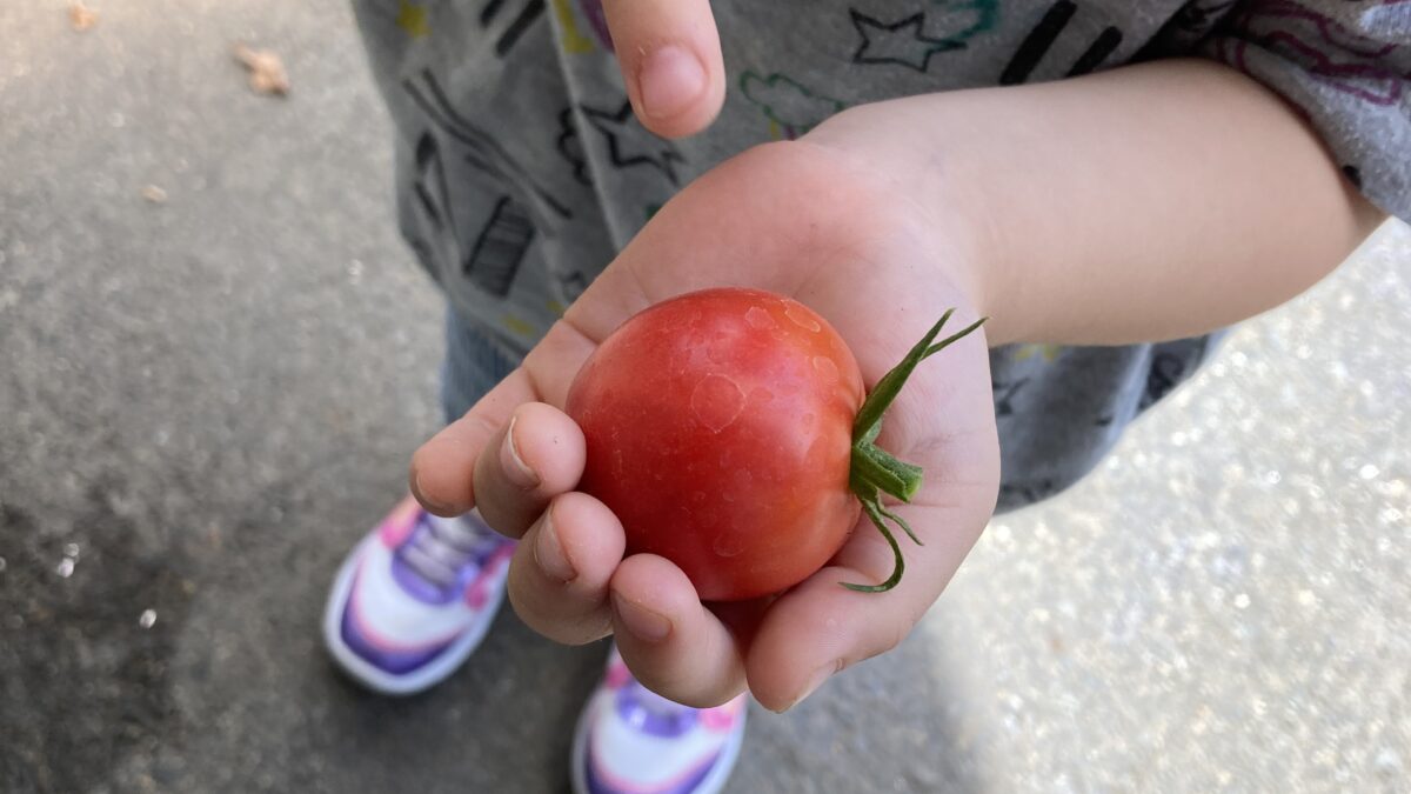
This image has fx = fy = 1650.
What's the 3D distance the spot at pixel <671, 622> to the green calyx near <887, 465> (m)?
Approximately 0.042 m
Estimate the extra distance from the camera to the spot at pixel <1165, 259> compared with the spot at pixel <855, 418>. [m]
Approximately 0.055 m
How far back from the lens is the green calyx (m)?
Approximately 0.263 m
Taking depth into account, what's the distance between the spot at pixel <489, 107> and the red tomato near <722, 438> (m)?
Approximately 0.142 m
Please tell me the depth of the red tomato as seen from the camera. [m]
Approximately 0.261 m
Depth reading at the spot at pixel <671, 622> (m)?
Approximately 0.260 m
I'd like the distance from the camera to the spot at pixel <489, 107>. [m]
Approximately 0.372 m
